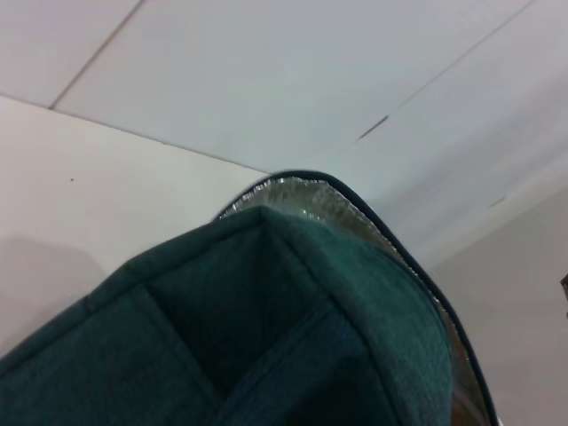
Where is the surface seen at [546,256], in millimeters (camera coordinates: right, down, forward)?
(749, 113, 1526)

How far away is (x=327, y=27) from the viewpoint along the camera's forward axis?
0.478 meters

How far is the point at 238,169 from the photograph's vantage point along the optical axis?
0.617m

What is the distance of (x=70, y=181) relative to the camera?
15.62 inches

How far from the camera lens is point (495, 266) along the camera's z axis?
1579 mm

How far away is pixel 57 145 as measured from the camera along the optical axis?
0.408 metres

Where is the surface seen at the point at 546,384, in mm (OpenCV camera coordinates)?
(750, 474, 1527)

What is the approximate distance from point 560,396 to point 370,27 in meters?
1.402

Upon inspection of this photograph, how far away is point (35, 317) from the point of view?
1.020 ft

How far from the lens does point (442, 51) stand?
59.6cm

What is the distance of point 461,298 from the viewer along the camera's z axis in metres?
1.616

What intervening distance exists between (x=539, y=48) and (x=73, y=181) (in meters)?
0.586

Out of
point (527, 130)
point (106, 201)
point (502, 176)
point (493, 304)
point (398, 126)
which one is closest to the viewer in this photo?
point (106, 201)

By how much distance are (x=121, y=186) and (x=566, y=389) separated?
150.0 cm

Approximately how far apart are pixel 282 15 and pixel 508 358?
4.648ft

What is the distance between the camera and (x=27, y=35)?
1.176 ft

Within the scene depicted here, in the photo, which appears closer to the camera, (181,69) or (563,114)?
(181,69)

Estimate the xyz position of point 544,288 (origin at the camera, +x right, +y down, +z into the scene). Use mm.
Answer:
(744, 205, 1526)

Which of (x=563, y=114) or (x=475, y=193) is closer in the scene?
(x=563, y=114)

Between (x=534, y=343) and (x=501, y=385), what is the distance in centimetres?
15.5

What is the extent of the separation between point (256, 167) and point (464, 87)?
0.940ft

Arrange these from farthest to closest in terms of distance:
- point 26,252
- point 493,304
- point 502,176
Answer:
point 493,304 → point 502,176 → point 26,252

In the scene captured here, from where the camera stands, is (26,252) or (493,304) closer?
(26,252)
